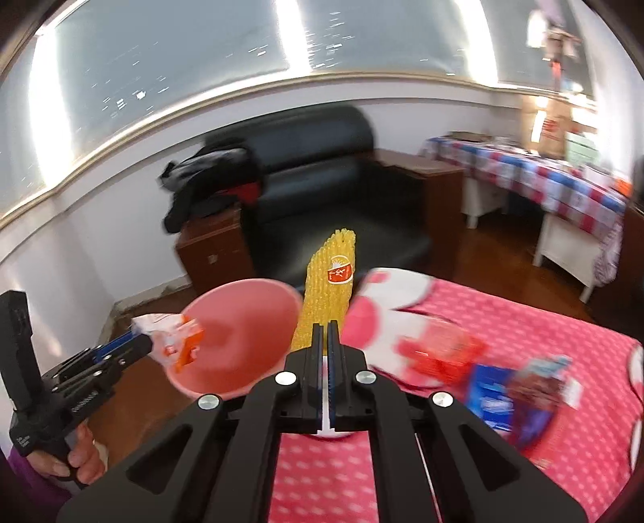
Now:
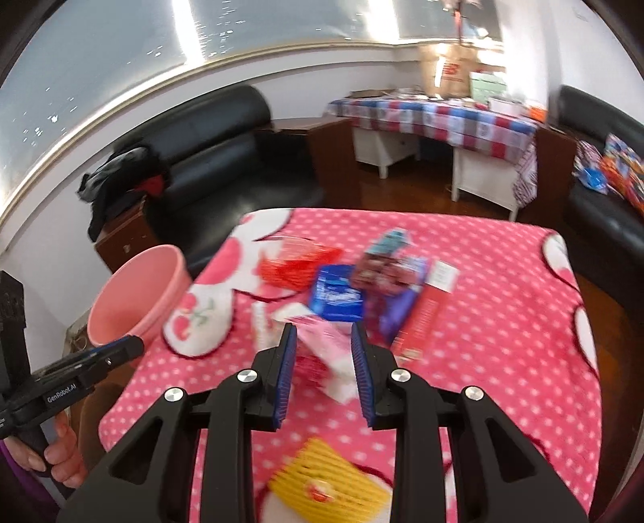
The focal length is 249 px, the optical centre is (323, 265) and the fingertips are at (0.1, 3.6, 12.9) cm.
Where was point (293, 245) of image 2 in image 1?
[442, 329]
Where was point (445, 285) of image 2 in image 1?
[572, 401]
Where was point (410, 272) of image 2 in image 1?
[564, 396]
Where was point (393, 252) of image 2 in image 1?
[556, 376]
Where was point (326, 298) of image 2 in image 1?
[484, 404]
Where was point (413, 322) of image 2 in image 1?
[549, 436]
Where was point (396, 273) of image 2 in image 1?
[557, 398]
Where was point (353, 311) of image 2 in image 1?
[505, 419]
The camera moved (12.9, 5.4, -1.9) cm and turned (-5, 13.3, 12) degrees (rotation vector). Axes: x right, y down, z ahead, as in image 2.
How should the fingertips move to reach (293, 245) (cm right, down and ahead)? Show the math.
In image 1: (442, 329)
Lens distortion: too large to triangulate
Depth: about 33.0 cm
Right of the camera = (x - centre x) * depth / focal length = (293 - 323) * 33.0 / 249 = -4.0 cm
Down from the camera = (y - centre y) * depth / focal length = (245 - 265) * 33.0 / 249 = -2.7 cm
From the fingertips = (right, down, depth) - fingertips = (-4.0, -2.7, 33.0) - (0.1, 3.6, 12.9) = (-4.1, -6.3, 20.1) cm
Between the fingers? no
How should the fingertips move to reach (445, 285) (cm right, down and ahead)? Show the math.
In image 1: (572, 401)
Lens distortion: too large to triangulate
Depth: about 20.3 cm
Right of the camera: about 11.0 cm
Down from the camera: about 1.8 cm
From the fingertips = (right, down, depth) - fingertips = (11.0, 1.8, 20.3) - (0.1, 3.6, 12.9) = (10.9, -1.8, 7.4) cm
Between the fingers? no
